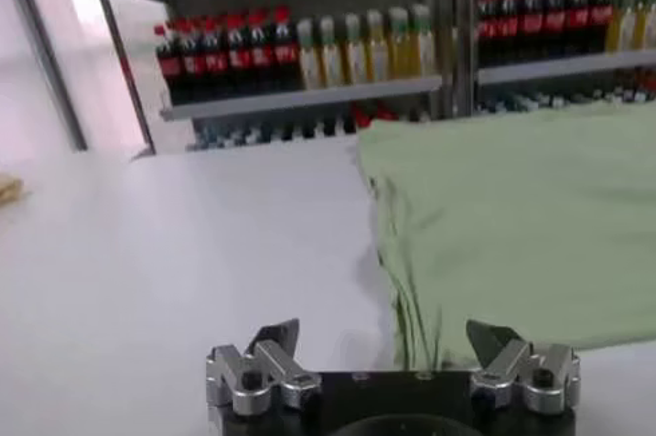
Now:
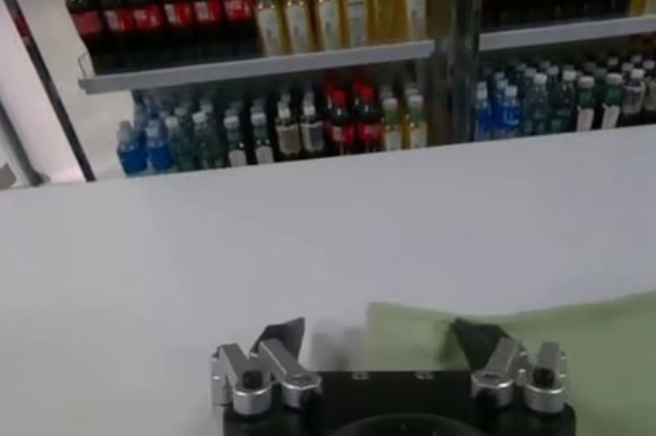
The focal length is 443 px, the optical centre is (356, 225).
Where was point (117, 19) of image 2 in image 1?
[192, 63]
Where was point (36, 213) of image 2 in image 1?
[183, 162]
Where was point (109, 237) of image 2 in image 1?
[232, 169]
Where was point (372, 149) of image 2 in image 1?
hidden
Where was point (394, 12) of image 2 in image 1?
[409, 54]
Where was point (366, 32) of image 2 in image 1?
[387, 70]
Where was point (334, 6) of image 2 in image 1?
[361, 50]
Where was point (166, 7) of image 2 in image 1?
[231, 53]
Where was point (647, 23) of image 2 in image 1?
[619, 59]
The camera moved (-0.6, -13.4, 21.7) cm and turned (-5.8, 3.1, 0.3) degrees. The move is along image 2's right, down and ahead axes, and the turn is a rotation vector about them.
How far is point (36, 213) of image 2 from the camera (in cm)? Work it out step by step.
Match in image 1: (183, 162)
Lens distortion: small
Without the rotation = (183, 162) rotated by (5.8, -3.1, -0.3) degrees = (150, 114)
Disparity in x = 150 - 36 = 114 px
Pixels from centre = 150 - 356 = -206 px
Depth = (focal length × move right - pixels from centre × move ahead) / disparity = (443 × (-0.6) - (-206) × 21.7) / 114 = (-265.8 - (-4470.2)) / 114 = 4204.4 / 114 = 36.9 cm
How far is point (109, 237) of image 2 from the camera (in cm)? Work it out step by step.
Match in image 1: (232, 169)
Lens distortion: small
Without the rotation = (232, 169) rotated by (5.8, -3.1, -0.3) degrees = (203, 122)
Disparity in y = 122 - 237 = -115 px
Pixels from centre = 122 - 225 = -103 px
Depth = (focal length × move down - pixels from centre × move ahead) / disparity = (443 × (-13.4) - (-103) × 21.7) / (-115) = (-5936.2 - (-2235.1)) / (-115) = -3701.1 / (-115) = 32.2 cm
